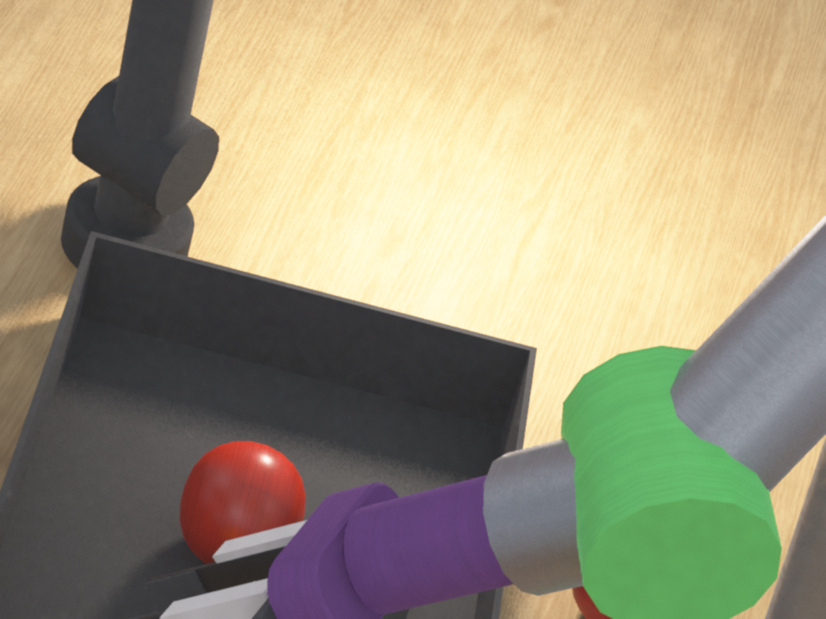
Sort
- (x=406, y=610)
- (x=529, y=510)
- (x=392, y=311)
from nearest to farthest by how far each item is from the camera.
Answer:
(x=529, y=510), (x=406, y=610), (x=392, y=311)

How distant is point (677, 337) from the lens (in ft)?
6.37

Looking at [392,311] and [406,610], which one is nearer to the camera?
[406,610]

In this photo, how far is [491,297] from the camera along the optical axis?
75.87 inches

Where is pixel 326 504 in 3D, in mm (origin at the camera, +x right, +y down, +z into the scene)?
(-38, 86, 1206)

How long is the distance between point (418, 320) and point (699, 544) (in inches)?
28.36

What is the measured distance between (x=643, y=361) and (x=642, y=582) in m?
0.09

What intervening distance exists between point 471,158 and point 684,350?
0.94 m

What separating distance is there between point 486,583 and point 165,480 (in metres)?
0.61

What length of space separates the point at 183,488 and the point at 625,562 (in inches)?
26.90

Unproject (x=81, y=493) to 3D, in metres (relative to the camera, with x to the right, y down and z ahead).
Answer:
(-0.206, 0.115, 1.695)

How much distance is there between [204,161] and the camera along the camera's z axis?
1.81 m

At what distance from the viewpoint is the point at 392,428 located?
180.1 centimetres

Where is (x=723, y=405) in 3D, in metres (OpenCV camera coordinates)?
(0.122, 0.038, 1.077)

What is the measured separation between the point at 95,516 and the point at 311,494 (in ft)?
0.47

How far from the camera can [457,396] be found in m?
1.81

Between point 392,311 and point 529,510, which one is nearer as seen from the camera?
point 529,510

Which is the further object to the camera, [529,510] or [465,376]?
[465,376]

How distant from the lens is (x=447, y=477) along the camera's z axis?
5.837 feet

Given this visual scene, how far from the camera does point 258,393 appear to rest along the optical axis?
1797 millimetres

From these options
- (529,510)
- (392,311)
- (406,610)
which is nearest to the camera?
(529,510)

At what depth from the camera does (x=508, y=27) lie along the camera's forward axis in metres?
2.17

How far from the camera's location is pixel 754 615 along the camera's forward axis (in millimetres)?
1755
